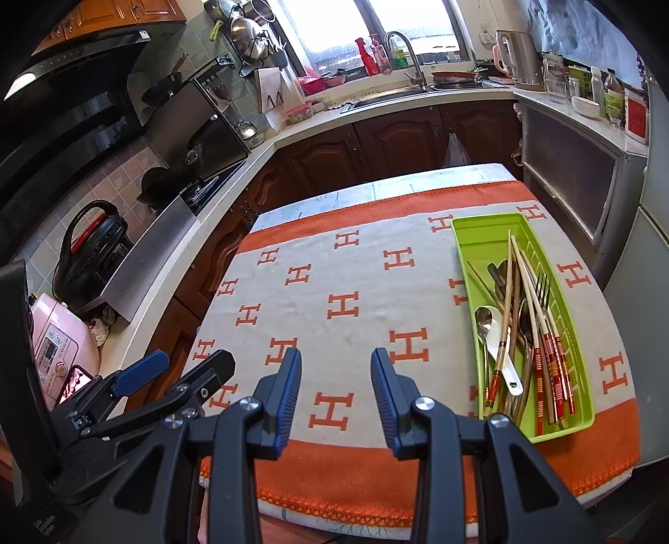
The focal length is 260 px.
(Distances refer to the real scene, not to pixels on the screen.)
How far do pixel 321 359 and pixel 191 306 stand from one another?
15.43 inches

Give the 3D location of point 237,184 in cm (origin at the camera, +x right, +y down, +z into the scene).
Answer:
(-30.8, -32.9, 71.7)

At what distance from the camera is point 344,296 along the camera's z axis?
374mm

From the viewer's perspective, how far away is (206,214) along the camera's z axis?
23.98 inches

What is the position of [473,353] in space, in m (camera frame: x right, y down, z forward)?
(0.153, 0.072, 0.250)

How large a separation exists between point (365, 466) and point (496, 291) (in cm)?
24.7

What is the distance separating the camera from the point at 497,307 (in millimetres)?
259

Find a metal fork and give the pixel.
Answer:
(544,285)

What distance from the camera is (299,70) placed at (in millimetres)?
1165

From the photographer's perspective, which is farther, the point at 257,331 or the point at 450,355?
the point at 257,331

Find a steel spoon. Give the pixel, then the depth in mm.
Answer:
(484, 318), 251 mm

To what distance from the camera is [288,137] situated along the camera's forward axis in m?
0.949

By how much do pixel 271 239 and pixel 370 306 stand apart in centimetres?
32.5

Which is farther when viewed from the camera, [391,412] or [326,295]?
[326,295]

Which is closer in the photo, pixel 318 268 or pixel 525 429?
pixel 525 429

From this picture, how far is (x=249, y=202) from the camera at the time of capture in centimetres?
79.8

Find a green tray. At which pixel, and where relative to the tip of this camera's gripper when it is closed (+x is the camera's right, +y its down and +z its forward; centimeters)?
[485,234], offset (22.3, -11.7, 20.0)

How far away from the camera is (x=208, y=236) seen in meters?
0.588

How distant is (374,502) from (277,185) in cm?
106.6

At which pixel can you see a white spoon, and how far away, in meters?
(507, 365), 0.200 meters

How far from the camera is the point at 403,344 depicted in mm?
292
